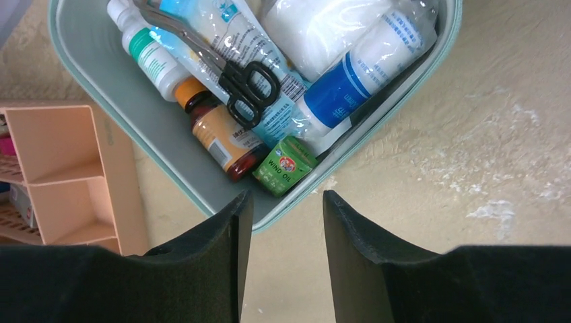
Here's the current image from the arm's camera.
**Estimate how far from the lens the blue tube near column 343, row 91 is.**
About 6.8 inches

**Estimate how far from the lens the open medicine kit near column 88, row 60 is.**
About 10.0 inches

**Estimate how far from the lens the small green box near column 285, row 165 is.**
About 9.5 inches

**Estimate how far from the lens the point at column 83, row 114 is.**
About 13.5 inches

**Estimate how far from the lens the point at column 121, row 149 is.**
About 13.8 inches

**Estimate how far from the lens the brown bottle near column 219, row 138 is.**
About 9.8 inches

